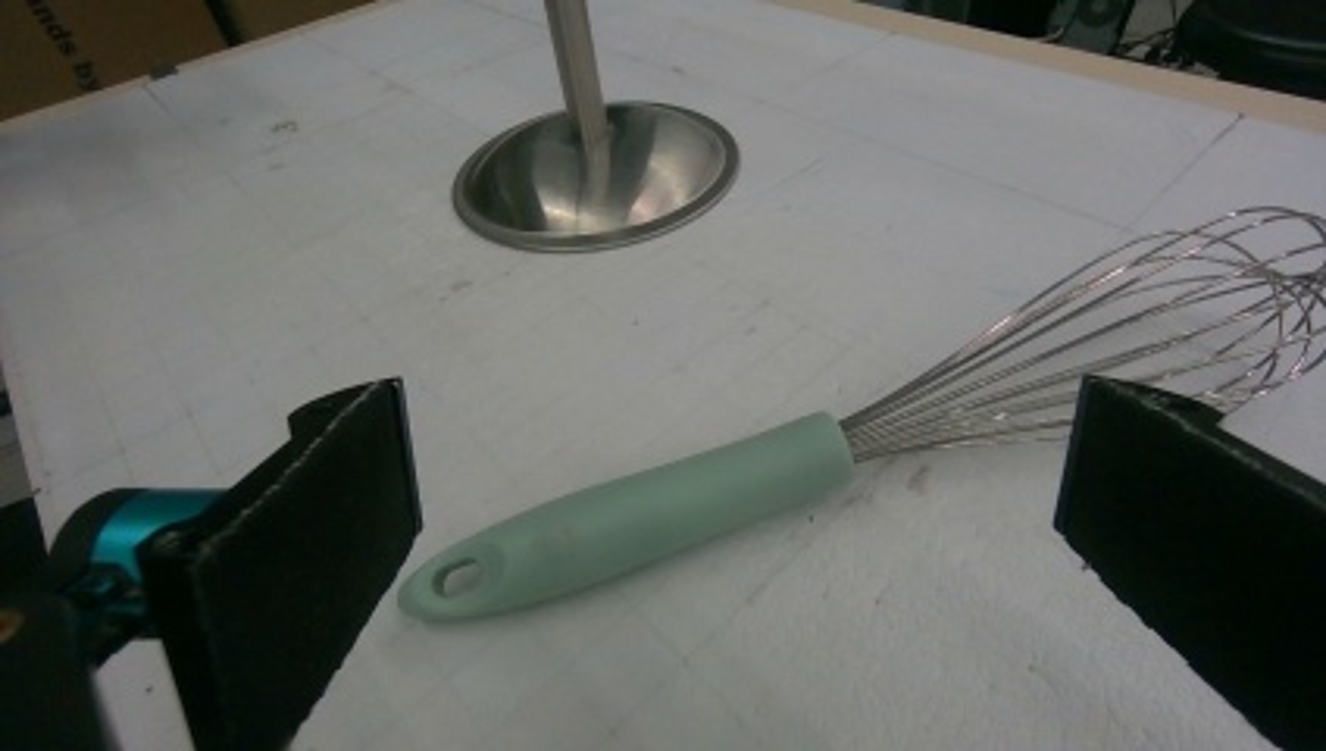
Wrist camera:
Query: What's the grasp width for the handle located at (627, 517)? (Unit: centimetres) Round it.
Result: It's about 2 centimetres across.
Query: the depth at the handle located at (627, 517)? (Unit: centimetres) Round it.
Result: Its depth is about 18 centimetres.
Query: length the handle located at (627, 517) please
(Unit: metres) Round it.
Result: About 0.13 metres, I think.
